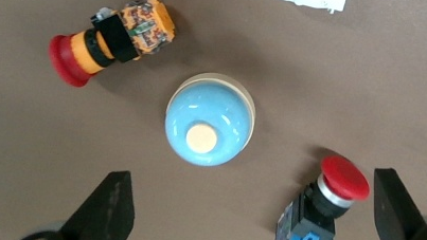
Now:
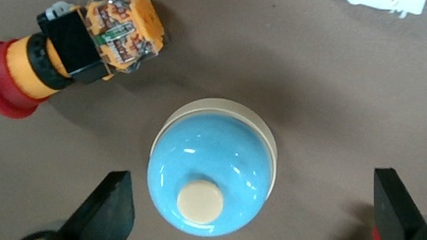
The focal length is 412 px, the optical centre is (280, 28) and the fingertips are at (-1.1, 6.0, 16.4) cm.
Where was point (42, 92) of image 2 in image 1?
[94, 68]
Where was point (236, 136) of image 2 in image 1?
[226, 97]
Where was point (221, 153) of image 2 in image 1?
[215, 108]
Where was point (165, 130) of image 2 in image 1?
[177, 94]
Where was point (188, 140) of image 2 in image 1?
[192, 99]
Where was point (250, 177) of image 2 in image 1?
[236, 125]
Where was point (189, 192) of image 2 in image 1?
[193, 132]
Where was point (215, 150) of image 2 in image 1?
[211, 106]
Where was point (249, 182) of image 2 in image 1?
[235, 129]
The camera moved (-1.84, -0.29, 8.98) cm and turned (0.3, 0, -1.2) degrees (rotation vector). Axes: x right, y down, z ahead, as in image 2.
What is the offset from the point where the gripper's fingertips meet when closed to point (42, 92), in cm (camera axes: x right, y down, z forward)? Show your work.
In image 1: (94, 68)
Lens distortion: small
Without the rotation = (94, 68) rotated by (-0.3, 0, 1.2) degrees = (93, 66)
Parallax in x = 93 - 42 = 51 px
Pixels from centre = 93 - 280 = -187 px
Depth = (focal length * move right - pixels from centre * move ahead) / parallax = (412 * (-1.84) - (-187) * 8.98) / 51 = (-758.08 - (-1679.26)) / 51 = 921.18 / 51 = 18.1 cm
Right of the camera = (x - centre x) * depth / focal length = (42 - 280) * 18.1 / 412 = -10.5 cm
Down from the camera = (y - centre y) * depth / focal length = (92 - 28) * 18.1 / 412 = 2.8 cm
From the fingertips = (right, down, depth) - fingertips = (-10.5, 2.8, 18.1) - (-1.1, 6.0, 16.4) = (-9.4, -3.2, 1.7) cm
Would closing now pinch that exact spot? no
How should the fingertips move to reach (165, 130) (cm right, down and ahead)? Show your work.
In image 1: (177, 94)
Lens distortion: small
Without the rotation = (177, 94) rotated by (-0.3, 0, 1.2) degrees = (176, 94)
Parallax in y = 94 - 130 = -36 px
Pixels from centre = 94 - 28 = 66 px
Depth = (focal length * move down - pixels from centre * move ahead) / parallax = (412 * (-0.29) - 66 * 8.98) / (-36) = (-119.48 - 592.68) / (-36) = -712.16 / (-36) = 19.8 cm
Right of the camera = (x - centre x) * depth / focal length = (165 - 280) * 19.8 / 412 = -5.5 cm
Down from the camera = (y - centre y) * depth / focal length = (130 - 28) * 19.8 / 412 = 4.9 cm
From the fingertips = (right, down, depth) - fingertips = (-5.5, 4.9, 19.8) - (-1.1, 6.0, 16.4) = (-4.4, -1.1, 3.4) cm
Would closing now pinch that exact spot? no
